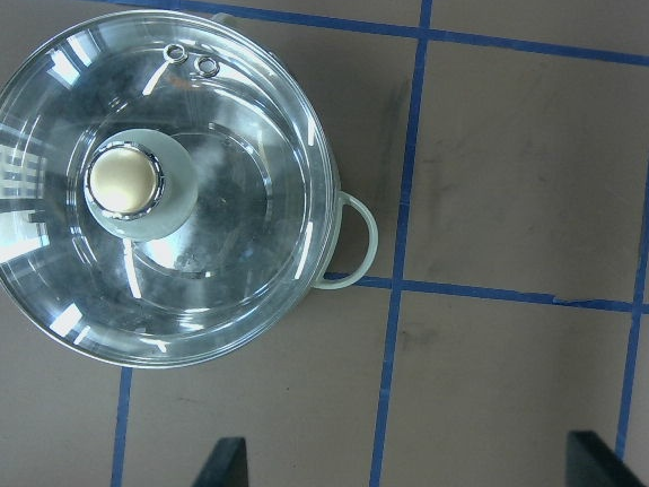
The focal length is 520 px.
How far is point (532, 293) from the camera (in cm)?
50.6
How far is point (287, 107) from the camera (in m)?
0.365
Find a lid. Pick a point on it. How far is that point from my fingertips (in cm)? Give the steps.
Where the fingertips would meet: pixel (403, 444), depth ≈ 16.0 cm
Lid: pixel (227, 264), depth ≈ 41.7 cm
Ahead = object depth - fingertip depth = 41.7 - 16.0 = 25.7 cm
Right of the fingertips ≈ -12.3 cm
Down from the fingertips ≈ -4.7 cm
Straight-line distance = sqrt(ahead^2 + right^2 + down^2) = sqrt(25.7^2 + (-12.3)^2 + (-4.7)^2) = 28.9 cm
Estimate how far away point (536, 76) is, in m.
0.498
